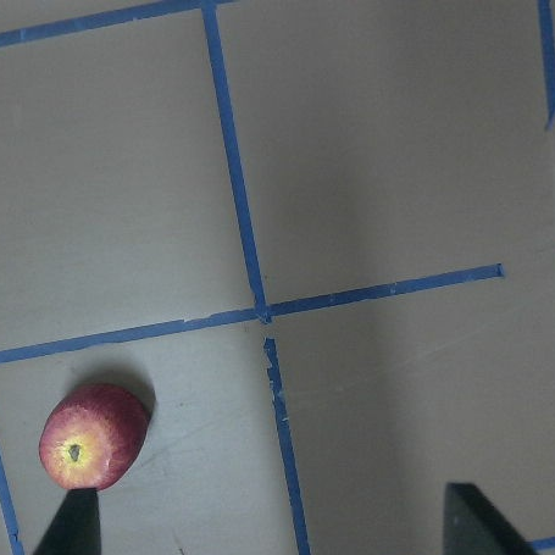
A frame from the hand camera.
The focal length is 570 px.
the red apple located at (94, 432) grip opening: 3.2 inches
the red apple located at (94, 432) depth from viewpoint: 15.7 inches
